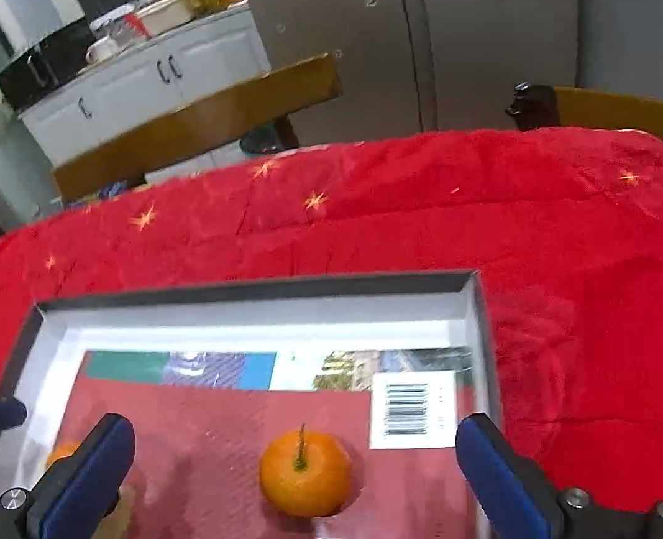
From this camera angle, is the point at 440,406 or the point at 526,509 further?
the point at 440,406

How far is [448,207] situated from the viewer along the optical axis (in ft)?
0.867

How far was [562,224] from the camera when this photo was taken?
0.762ft

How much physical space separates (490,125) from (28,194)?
217.1cm

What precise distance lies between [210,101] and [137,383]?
0.480 m

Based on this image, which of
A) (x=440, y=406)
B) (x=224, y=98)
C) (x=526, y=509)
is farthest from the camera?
(x=224, y=98)

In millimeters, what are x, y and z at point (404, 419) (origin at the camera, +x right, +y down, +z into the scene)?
(35, 70, 169)

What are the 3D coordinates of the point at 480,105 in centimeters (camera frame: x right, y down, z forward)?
(44.5, -48.6, 99.9)

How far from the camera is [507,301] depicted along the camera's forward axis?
203mm

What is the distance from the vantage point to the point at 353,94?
1.017 meters

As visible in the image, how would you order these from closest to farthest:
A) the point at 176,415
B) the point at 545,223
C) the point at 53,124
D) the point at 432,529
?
1. the point at 432,529
2. the point at 176,415
3. the point at 545,223
4. the point at 53,124

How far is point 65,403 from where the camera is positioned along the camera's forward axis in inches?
8.32

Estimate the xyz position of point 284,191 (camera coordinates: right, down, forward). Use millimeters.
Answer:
(-38, -65, 311)

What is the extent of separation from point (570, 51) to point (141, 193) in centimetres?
114.7

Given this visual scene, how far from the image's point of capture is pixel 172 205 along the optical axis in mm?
337

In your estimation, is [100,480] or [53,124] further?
[53,124]

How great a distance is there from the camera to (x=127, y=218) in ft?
1.143

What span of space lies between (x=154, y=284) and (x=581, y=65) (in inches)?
48.72

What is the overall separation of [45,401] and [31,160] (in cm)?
208.4

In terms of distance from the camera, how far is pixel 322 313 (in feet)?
0.676

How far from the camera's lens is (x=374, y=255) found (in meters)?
0.249

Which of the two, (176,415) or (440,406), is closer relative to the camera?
(440,406)

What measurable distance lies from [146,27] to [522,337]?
1686mm
